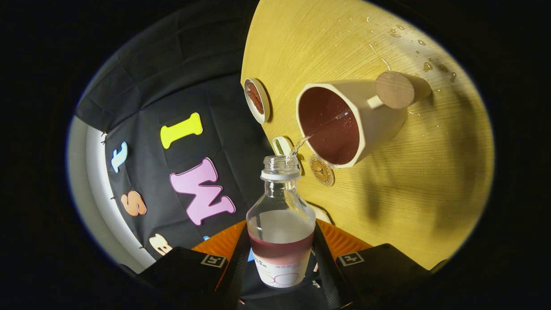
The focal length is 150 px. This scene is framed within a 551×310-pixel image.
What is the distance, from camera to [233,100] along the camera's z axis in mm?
799

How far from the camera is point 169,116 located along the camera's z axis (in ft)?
2.334

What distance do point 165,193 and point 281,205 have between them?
82.5cm

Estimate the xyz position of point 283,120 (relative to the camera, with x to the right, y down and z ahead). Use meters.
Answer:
(0.025, -0.128, 0.469)

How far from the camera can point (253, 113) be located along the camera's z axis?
659mm

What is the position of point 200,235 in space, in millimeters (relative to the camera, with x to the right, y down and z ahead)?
(-414, 487, 604)

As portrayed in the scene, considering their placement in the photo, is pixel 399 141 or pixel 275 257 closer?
pixel 275 257

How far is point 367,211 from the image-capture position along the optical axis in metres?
0.246

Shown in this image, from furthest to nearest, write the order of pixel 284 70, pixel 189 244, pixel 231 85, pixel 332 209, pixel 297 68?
1. pixel 231 85
2. pixel 189 244
3. pixel 332 209
4. pixel 284 70
5. pixel 297 68

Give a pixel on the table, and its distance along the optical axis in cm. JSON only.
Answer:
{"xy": [396, 182], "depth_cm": 16.7}

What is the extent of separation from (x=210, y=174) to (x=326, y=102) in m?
0.698

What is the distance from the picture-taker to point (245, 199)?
69.1 cm

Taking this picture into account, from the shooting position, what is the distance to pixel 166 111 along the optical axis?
0.712 metres

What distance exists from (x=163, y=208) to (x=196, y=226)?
0.784ft

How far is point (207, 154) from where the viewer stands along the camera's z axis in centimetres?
71.0

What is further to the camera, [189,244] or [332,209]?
[189,244]

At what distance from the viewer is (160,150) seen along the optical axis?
664mm

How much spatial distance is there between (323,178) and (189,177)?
65.3cm
